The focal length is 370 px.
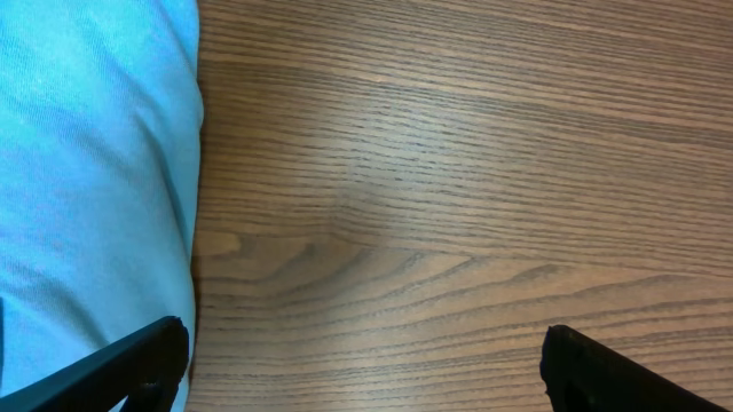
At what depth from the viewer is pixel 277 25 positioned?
0.185 metres

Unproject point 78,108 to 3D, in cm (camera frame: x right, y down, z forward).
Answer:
(-13.1, -4.5, 16.7)

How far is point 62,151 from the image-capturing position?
0.169m

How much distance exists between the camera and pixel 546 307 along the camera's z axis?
229 millimetres

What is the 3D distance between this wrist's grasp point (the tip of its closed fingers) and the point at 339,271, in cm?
11.5

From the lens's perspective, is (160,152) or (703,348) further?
(703,348)

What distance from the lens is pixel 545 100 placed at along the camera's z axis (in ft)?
0.682

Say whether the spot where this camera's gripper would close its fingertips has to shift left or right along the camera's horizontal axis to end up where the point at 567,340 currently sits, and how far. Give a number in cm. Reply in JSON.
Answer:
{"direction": "right", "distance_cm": 4.7}

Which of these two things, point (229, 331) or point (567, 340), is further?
point (229, 331)

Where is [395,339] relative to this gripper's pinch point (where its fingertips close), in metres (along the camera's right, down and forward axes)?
(0.017, 0.045, 0.125)

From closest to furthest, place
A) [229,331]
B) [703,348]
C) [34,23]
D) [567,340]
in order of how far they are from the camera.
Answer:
[567,340] < [34,23] < [229,331] < [703,348]

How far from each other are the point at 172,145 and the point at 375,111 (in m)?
0.102

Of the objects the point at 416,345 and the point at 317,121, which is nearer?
the point at 317,121

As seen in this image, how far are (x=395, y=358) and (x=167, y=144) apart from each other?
171 millimetres

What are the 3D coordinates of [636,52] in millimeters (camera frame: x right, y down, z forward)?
(153, -89, 210)

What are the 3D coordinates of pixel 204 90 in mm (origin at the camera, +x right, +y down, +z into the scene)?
(-82, -58, 185)

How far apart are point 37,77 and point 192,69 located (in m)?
0.065

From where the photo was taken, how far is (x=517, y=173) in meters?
0.213

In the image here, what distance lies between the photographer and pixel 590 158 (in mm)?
217

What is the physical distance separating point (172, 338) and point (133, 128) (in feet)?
0.404

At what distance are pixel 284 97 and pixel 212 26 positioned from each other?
0.048m

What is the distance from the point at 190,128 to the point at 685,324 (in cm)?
32.5

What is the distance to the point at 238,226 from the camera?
198mm

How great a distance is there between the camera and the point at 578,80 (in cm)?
20.8

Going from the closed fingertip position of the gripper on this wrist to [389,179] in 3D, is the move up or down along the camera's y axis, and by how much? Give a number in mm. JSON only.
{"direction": "up", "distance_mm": 49}

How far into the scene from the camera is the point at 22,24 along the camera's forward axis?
0.523 feet

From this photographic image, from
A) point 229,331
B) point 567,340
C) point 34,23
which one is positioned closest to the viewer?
point 567,340
